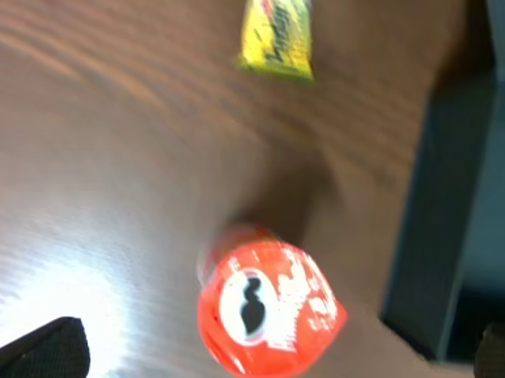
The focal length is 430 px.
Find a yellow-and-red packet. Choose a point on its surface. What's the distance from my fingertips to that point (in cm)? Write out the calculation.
Where the fingertips would meet: pixel (275, 341), depth ~ 9.5 cm
Yellow-and-red packet: pixel (278, 18), depth ~ 28.7 cm
Forward = object depth - fingertip depth = 28.7 - 9.5 = 19.2 cm
Right of the fingertips ~ 0.0 cm
Down from the fingertips ~ -15.1 cm
Total distance = sqrt(forward**2 + right**2 + down**2) = sqrt(19.2**2 + 0.0**2 + (-15.1)**2) = 24.4 cm
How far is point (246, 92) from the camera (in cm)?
30.8
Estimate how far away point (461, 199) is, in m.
0.270
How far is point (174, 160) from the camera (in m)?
0.301
